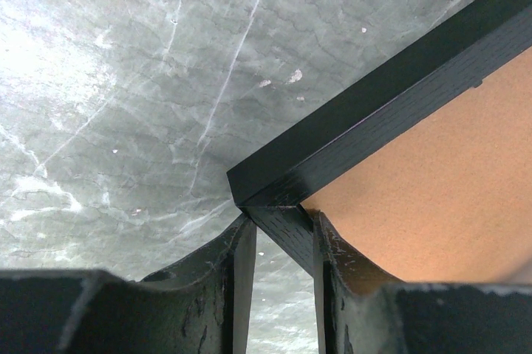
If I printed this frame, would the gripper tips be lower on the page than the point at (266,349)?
No.
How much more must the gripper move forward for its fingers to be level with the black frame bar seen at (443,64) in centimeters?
In the pointing direction, the distance still to close between the jaws and the black frame bar seen at (443,64) is 3.5 cm.
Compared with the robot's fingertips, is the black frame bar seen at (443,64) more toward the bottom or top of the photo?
The black frame bar seen at (443,64) is nearer the top of the photo than the robot's fingertips.
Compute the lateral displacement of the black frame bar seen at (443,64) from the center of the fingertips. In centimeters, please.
The left/right gap between the gripper fingers and the black frame bar seen at (443,64) measures 6.4 cm right.
